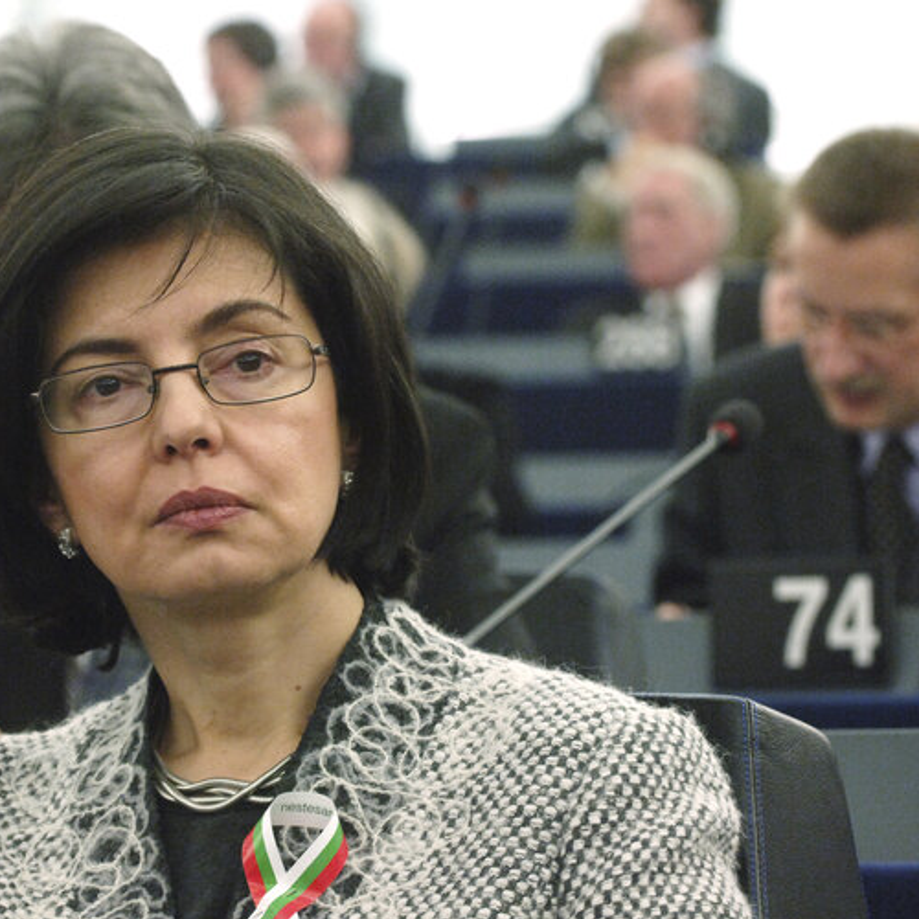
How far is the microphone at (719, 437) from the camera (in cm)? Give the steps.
Opposite edges: (464, 635), (762, 413)
Physical size across the view ≈ 39.9 cm
Size in the image = √((762 - 464)² + (635 - 413)²) = 372 px
Focal length ≈ 4150 px
Depth = focal length · physical size / size in the image = 4150 · 39.9 / 372 = 445.1 cm
